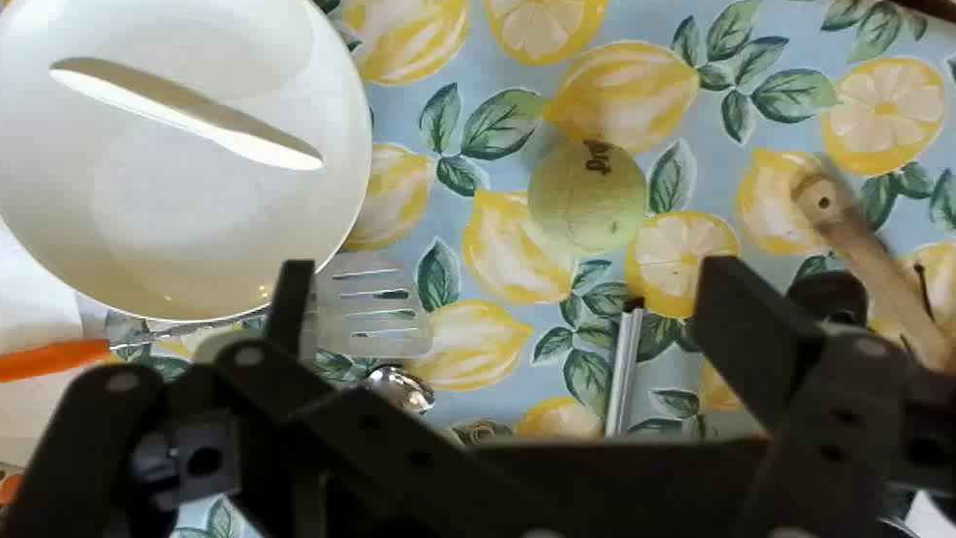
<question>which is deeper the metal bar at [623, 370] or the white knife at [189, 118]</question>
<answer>The metal bar</answer>
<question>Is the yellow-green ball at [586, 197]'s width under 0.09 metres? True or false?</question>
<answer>True</answer>
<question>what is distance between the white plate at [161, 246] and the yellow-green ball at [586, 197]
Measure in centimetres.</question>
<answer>~26.1 centimetres</answer>
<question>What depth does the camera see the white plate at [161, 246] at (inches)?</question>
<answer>~17.5 inches</answer>
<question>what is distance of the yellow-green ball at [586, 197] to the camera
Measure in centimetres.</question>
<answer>~41.2 centimetres</answer>
